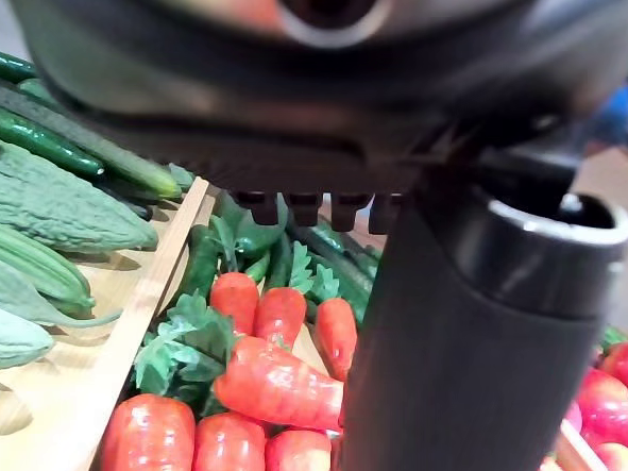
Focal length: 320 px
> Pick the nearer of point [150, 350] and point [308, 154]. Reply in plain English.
Looking at point [150, 350] and point [308, 154], what sits nearer the lens is point [308, 154].
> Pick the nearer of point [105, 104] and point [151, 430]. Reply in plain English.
Looking at point [105, 104] and point [151, 430], what sits nearer the lens is point [105, 104].
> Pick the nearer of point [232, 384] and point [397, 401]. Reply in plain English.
Looking at point [232, 384] and point [397, 401], what sits nearer the lens is point [397, 401].
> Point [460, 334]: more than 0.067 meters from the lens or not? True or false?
false
